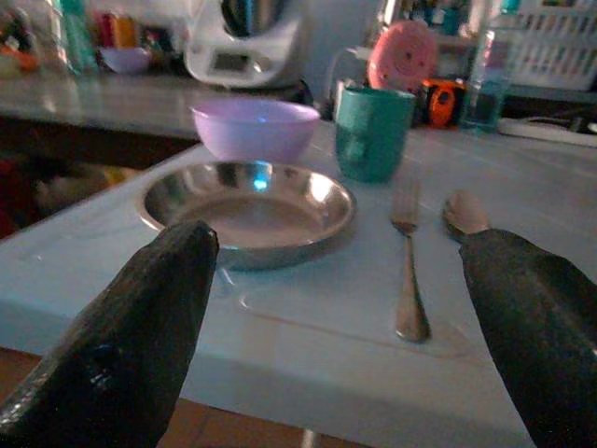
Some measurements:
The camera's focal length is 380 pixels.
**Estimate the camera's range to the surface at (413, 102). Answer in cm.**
37.9

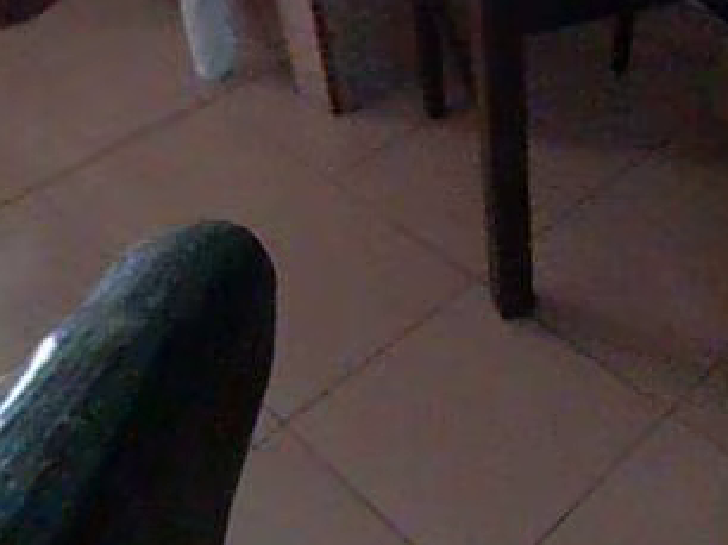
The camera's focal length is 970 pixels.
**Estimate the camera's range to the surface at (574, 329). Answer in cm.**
105.8

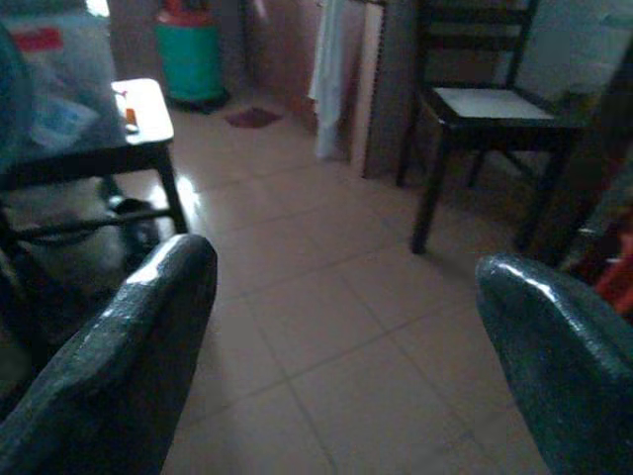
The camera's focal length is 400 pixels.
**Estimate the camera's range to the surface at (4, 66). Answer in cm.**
41.8

